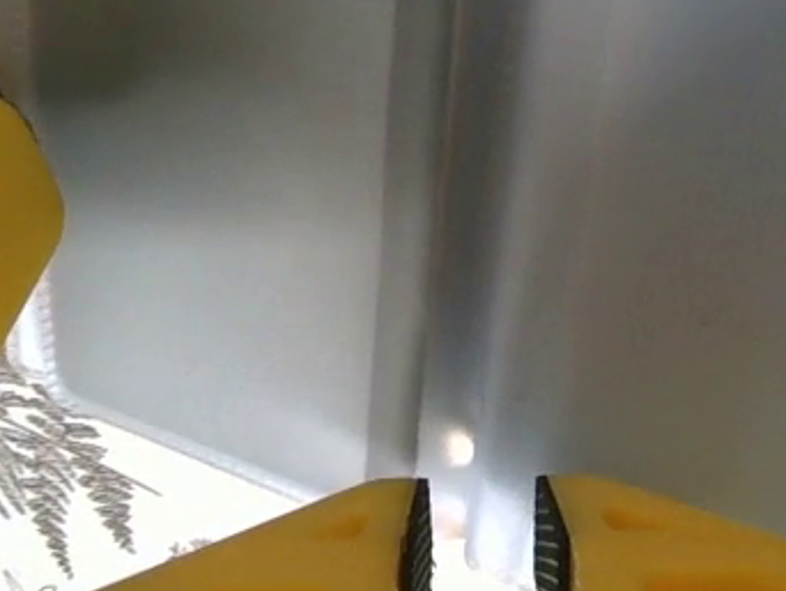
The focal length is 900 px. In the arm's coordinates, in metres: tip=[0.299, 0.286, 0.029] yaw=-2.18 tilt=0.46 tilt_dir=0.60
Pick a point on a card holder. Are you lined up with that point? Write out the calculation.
Card holder: pixel (646, 72)
Where the gripper would land: (530, 449)
Offset right in the image ≈ 0.012 m
Offset up in the image ≈ 0.045 m
Image right, in the arm's axes = (cos(yaw), sin(yaw)) = (cos(-2.18), sin(-2.18)) = (-0.572, -0.820)
Image up, in the arm's axes = (-sin(yaw), cos(yaw)) = (0.820, -0.572)
Move = offset right · image right + offset up · image up = 0.012 · (-0.572, -0.820) + 0.045 · (0.820, -0.572) = (0.030, -0.036) m
Goal = tip + move = (0.299, 0.286) + (0.030, -0.036) = (0.329, 0.250) m
Length of the move = √(0.030² + (-0.036)²) = 0.047 m
Lined up (within 0.02 m)? 0.047 ≥ 0.02, so no
